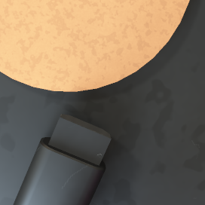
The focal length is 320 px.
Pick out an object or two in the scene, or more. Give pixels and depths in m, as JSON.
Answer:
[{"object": "plug", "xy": [59, 182], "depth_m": 0.117}]

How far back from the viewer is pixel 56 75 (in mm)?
122

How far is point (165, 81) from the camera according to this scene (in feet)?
0.419

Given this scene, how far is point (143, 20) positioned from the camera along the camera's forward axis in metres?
0.120

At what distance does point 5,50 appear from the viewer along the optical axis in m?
0.120

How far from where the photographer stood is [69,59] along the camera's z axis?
0.397ft

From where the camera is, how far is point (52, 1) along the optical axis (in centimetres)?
11.8

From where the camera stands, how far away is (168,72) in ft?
0.418

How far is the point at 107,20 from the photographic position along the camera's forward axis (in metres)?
0.119
